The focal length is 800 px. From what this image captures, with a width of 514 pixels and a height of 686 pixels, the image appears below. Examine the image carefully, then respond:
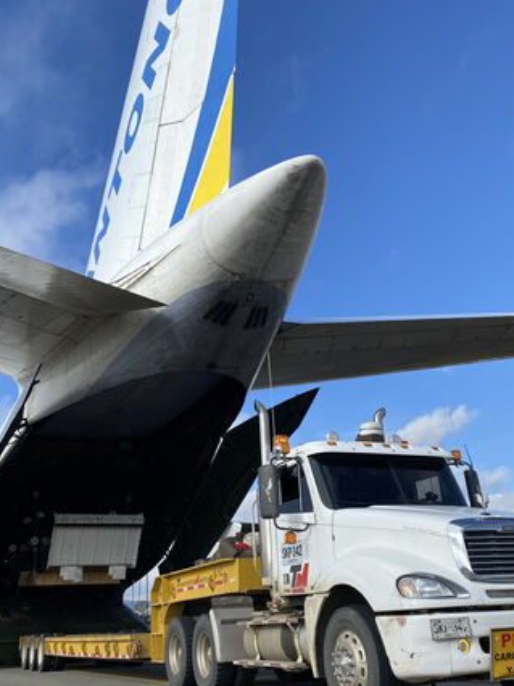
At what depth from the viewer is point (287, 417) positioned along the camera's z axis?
49.6 feet

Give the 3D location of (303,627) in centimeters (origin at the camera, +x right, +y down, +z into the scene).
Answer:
(43, 260, 733)

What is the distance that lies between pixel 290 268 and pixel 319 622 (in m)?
4.84

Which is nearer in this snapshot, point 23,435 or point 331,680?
point 331,680

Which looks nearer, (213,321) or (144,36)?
(213,321)

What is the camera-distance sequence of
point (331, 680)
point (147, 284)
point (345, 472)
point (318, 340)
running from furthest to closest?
point (318, 340) → point (147, 284) → point (345, 472) → point (331, 680)

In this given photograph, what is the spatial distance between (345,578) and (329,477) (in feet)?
4.26

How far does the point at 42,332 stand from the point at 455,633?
295 inches

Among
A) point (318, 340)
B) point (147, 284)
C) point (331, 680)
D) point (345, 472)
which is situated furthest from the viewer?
point (318, 340)

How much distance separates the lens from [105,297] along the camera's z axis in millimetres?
9950

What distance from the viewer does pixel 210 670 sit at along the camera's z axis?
882 cm

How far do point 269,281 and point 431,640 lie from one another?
562cm

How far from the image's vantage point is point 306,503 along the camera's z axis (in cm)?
767

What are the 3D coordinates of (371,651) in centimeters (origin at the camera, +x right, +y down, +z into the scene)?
(86, 233, 609)

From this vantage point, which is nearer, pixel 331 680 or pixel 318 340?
pixel 331 680

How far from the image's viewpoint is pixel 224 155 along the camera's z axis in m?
11.4

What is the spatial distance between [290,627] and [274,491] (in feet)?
4.21

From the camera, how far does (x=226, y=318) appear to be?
11.0 meters

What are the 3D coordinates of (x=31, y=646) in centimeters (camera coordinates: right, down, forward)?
(-442, 595, 1549)

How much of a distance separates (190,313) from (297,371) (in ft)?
14.0

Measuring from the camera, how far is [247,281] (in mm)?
10348

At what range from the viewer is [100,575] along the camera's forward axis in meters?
15.8

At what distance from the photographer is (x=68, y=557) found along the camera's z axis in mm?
15317
